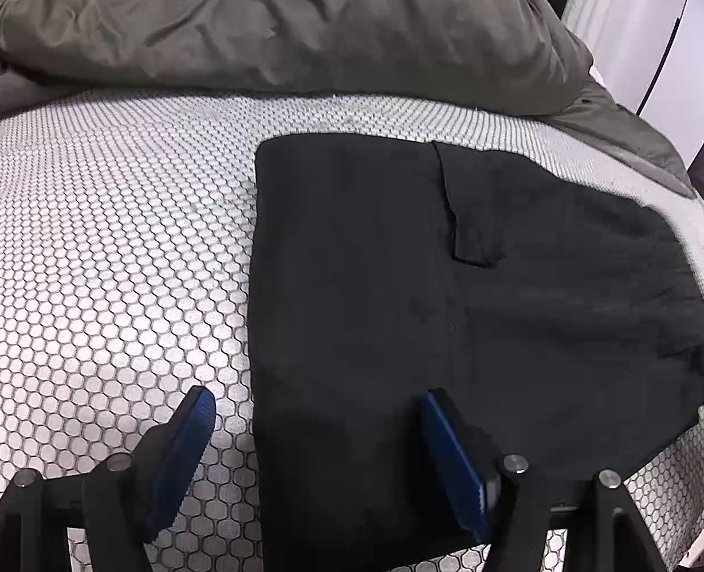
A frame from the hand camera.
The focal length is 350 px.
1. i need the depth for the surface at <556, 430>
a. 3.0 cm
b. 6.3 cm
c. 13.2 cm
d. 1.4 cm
c
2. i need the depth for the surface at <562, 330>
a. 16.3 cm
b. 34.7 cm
a
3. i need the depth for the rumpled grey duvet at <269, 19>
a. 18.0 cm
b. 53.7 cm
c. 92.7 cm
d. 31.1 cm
d
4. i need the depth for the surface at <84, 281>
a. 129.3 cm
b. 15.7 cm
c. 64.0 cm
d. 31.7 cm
b
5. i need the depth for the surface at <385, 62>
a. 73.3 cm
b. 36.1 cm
b
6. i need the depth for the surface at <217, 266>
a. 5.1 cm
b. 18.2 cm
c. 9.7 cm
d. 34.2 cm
b
